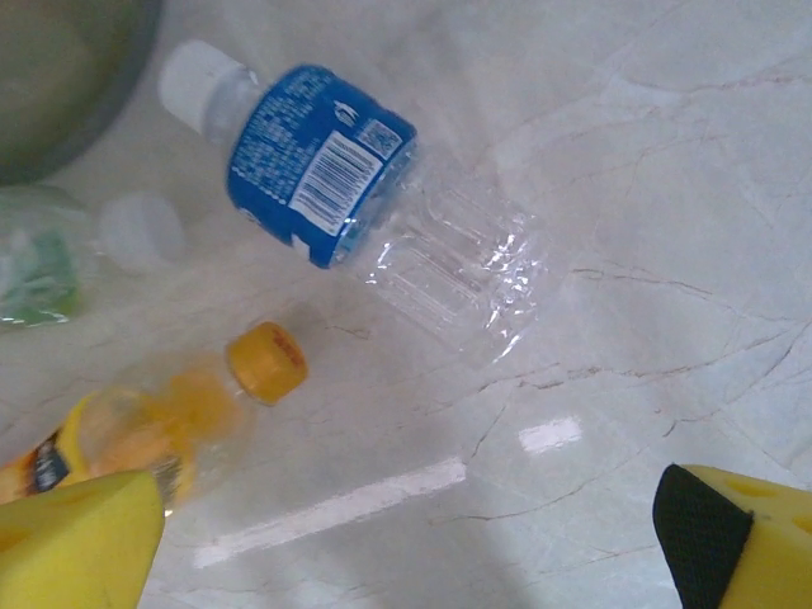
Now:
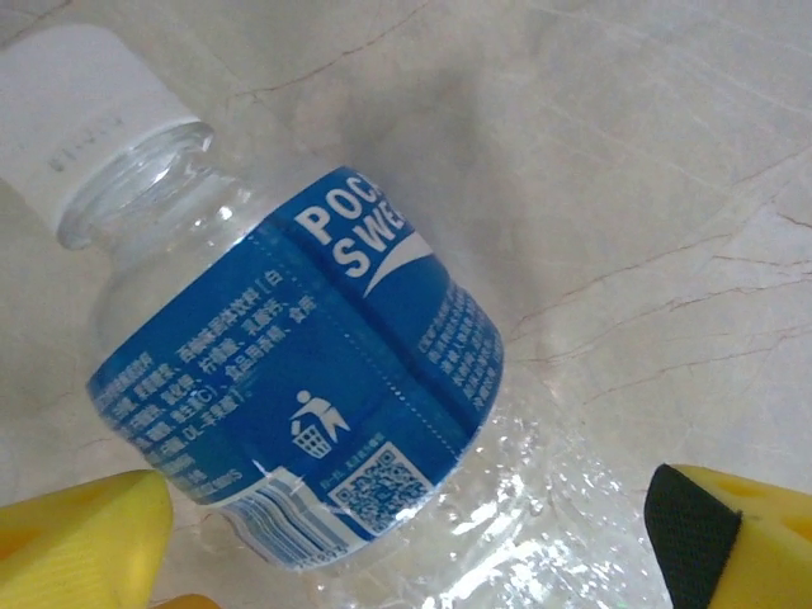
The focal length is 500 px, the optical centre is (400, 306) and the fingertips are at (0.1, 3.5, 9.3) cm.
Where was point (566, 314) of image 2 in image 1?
[509, 145]
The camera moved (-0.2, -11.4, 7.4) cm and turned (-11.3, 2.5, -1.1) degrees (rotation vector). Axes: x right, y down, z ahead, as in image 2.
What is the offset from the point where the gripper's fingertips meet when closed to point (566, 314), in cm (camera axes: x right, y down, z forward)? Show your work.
Same point in image 1: (509, 145)
Lens distortion: small
Corrected for the turn = (509, 145) rotated by (11.3, -2.5, 1.1) degrees = (499, 31)
Parallax in y = 31 - 314 = -283 px
Pixels from centre = 31 - 306 = -275 px
Depth = (focal length · move down - pixels from centre · move ahead) / parallax = (500 · (-11.4) - (-275) · 7.4) / (-283) = (-5700 - (-2035)) / (-283) = -3665 / (-283) = 13.0 cm
Right of the camera = (x - centre x) · depth / focal length = (566 - 400) · 13.0 / 500 = 4.3 cm
Down from the camera = (y - centre y) · depth / focal length = (314 - 306) · 13.0 / 500 = 0.2 cm
Offset = (right, down, depth) - fingertips = (4.3, 0.2, 13.0) - (0.1, 3.5, 9.3) = (4.2, -3.3, 3.7) cm
Between the fingers? no
